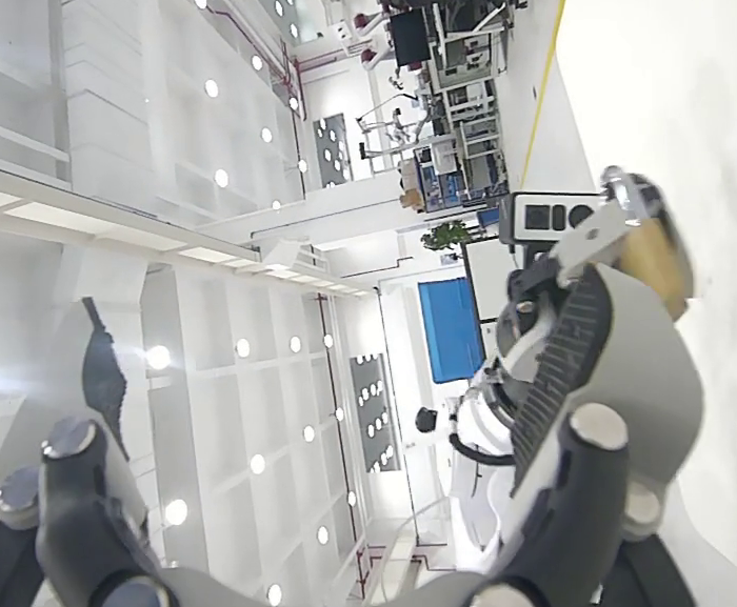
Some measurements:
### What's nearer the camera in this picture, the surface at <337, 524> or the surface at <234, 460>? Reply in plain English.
That's the surface at <234, 460>.

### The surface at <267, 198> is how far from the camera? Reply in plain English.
About 7.44 m.

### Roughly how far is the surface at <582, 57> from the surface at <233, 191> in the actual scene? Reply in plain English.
I'd say 6.65 m.

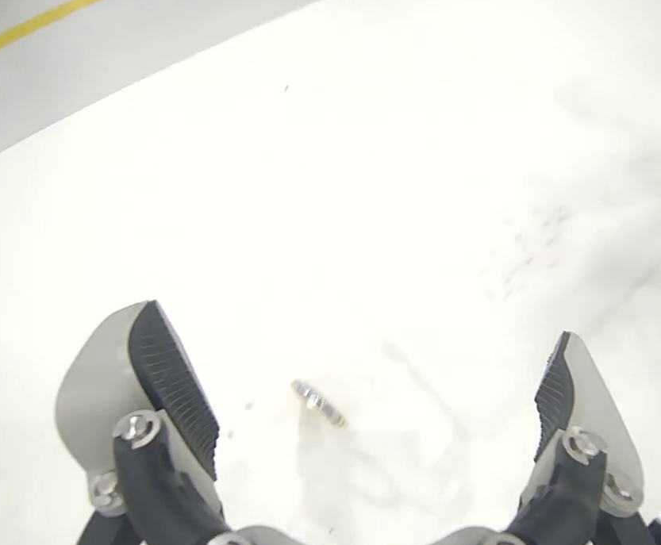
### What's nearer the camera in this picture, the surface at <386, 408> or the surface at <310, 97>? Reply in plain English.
That's the surface at <386, 408>.

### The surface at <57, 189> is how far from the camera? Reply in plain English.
About 0.37 m.

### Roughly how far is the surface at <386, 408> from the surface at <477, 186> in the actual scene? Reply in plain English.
I'd say 0.22 m.

